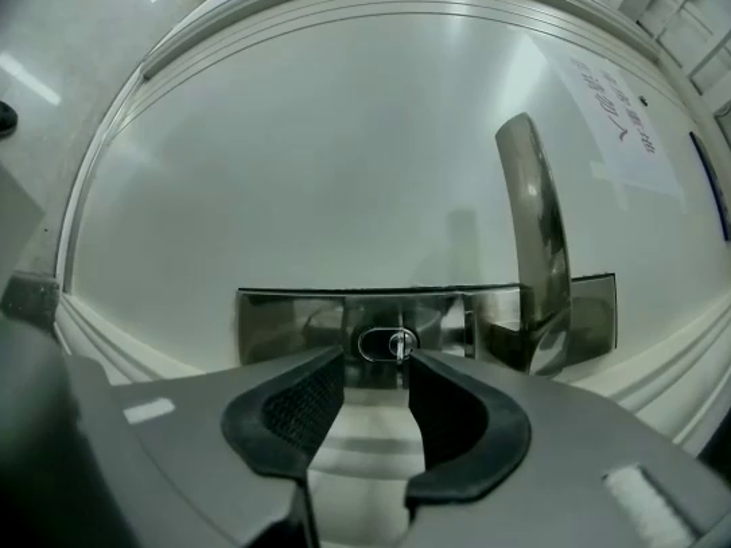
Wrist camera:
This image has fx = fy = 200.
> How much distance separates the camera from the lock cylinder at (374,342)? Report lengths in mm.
128mm.
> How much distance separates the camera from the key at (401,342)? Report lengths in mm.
126mm.
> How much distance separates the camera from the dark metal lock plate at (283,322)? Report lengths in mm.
137mm.
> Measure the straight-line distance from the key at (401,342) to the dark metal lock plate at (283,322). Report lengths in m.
0.09m.
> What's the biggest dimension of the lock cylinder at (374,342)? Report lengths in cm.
4cm.
